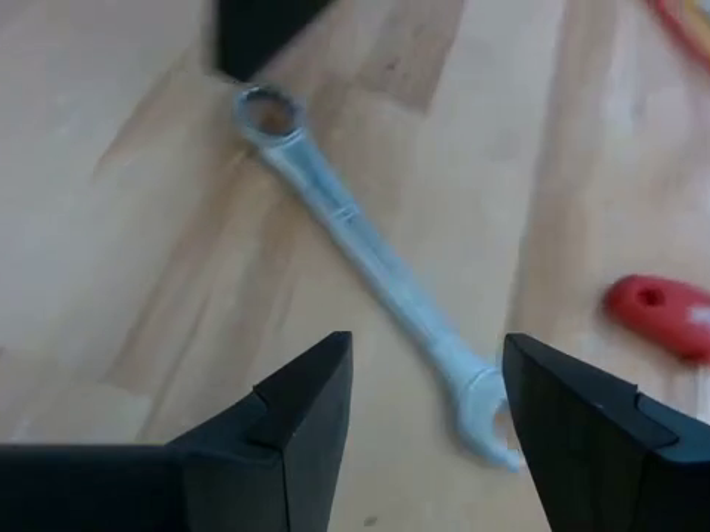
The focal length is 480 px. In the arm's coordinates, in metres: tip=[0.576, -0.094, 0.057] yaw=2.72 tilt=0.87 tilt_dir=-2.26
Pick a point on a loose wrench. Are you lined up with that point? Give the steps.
Loose wrench: pixel (376, 272)
Going straight down, the gripper lands at: (378, 392)
Gap right in the picture ≈ -0.002 m
Gap up in the picture ≈ 0.036 m
Picture right, in the arm's axes = (cos(yaw), sin(yaw)) = (cos(2.72), sin(2.72)) = (-0.912, 0.409)
Picture up, in the arm's axes = (-sin(yaw), cos(yaw)) = (-0.409, -0.912)
Move = gap right × picture right + gap up × picture up = -0.002 × (-0.912, 0.409) + 0.036 × (-0.409, -0.912) = (-0.013, -0.034) m
Target = tip + move = (0.576, -0.094) + (-0.013, -0.034) = (0.563, -0.128) m
Distance to move = √((-0.013)² + (-0.034)²) = 0.036 m
Lined up (within 0.02 m)? 0.036 ≥ 0.02, so no
